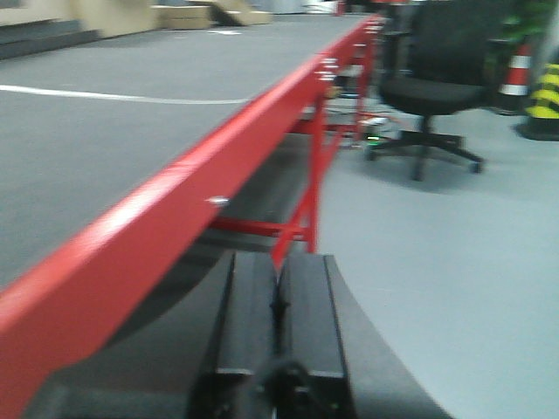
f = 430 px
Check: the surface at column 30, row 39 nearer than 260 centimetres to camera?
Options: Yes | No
Yes
